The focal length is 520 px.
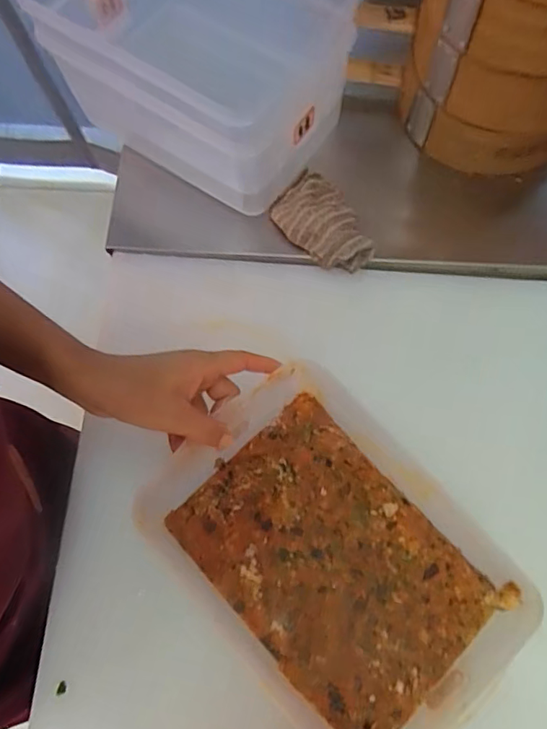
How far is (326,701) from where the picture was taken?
13.54 inches

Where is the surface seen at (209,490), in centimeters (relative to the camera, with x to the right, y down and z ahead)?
(-5.3, 10.8, 42.2)

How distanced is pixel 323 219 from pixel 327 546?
1.036ft

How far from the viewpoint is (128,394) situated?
1.175ft

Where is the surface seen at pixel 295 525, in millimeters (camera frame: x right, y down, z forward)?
(18, 132, 402)

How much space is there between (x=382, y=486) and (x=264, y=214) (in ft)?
1.036

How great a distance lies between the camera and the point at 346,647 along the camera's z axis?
1.177ft

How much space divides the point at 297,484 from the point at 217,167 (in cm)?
30.9

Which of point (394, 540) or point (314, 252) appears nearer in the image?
point (394, 540)

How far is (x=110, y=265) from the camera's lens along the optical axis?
1.560 m

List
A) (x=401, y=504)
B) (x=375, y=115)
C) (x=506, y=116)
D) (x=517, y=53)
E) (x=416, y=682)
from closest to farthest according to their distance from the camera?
(x=416, y=682) < (x=401, y=504) < (x=517, y=53) < (x=506, y=116) < (x=375, y=115)

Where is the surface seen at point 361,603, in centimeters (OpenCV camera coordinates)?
(6.8, 18.5, 37.2)

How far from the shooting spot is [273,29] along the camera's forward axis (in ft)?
1.923

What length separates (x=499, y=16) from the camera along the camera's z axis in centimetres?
43.8

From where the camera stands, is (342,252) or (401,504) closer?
(401,504)

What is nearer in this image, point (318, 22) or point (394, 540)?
point (394, 540)

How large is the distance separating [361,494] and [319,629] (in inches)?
4.29

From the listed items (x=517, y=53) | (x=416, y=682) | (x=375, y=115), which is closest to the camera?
(x=416, y=682)

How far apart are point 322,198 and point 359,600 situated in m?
0.395

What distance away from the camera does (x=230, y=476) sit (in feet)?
1.399

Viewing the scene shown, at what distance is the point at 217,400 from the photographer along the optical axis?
1.347 feet

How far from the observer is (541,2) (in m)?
0.417

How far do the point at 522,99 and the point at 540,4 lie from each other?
85 mm
